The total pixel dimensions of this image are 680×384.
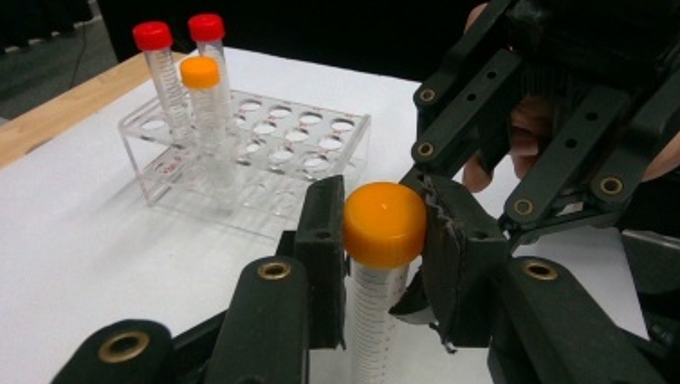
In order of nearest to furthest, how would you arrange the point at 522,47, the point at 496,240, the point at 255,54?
the point at 496,240 → the point at 522,47 → the point at 255,54

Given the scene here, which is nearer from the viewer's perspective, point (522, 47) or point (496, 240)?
point (496, 240)

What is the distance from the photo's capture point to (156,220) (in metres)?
0.30

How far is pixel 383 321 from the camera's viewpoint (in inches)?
5.24

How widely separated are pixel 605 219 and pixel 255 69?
45.8cm

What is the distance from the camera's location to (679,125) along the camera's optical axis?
0.348 feet

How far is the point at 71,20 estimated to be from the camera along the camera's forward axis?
2.14 m

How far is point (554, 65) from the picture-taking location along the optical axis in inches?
5.15

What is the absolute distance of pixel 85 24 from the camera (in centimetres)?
224.0

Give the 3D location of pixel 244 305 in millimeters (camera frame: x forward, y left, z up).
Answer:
(62, 15, -18)

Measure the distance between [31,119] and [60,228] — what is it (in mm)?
220

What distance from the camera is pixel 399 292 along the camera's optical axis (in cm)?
11.0

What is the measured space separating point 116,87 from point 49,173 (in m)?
0.20

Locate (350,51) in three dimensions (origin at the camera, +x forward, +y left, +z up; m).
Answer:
(1.023, -0.028, 0.366)

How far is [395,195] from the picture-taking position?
3.97 inches

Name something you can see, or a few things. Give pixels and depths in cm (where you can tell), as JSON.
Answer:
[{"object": "clear plastic rack", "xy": [262, 150]}, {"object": "orange-capped centrifuge tube", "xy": [379, 278], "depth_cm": 10.2}]

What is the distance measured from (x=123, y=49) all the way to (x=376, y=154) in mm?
1333

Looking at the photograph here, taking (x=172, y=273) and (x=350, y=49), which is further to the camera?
(x=350, y=49)
